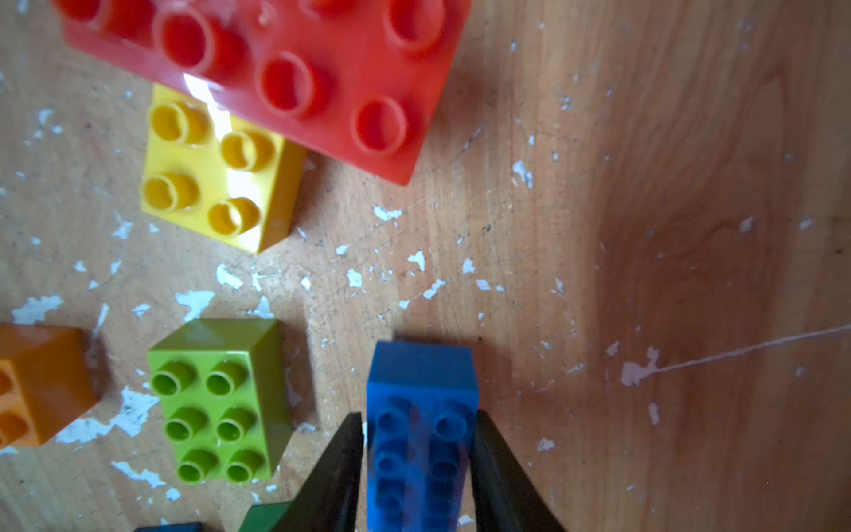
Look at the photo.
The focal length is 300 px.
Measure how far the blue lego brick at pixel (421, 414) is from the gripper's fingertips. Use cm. About 1.4 cm
